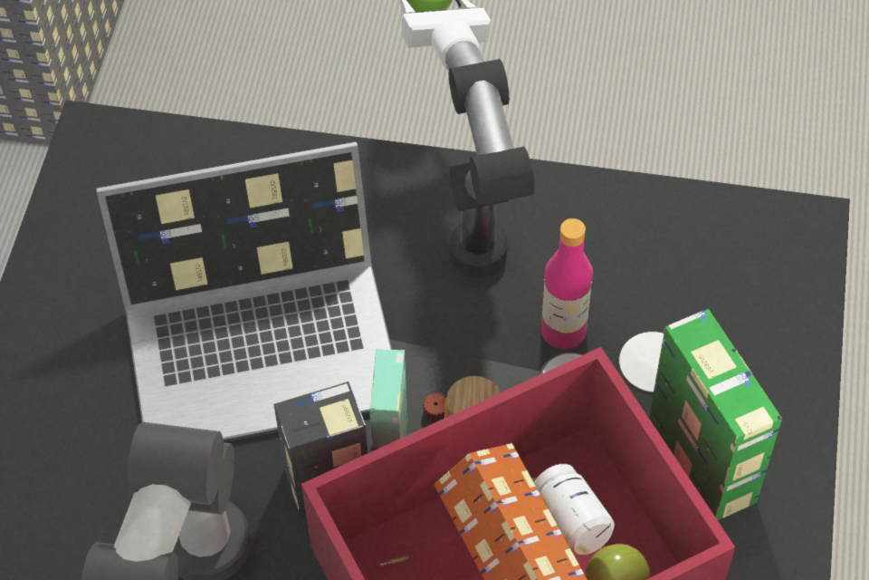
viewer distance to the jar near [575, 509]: 2.1 m
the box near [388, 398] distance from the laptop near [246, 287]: 0.4 m
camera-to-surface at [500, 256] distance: 2.4 m
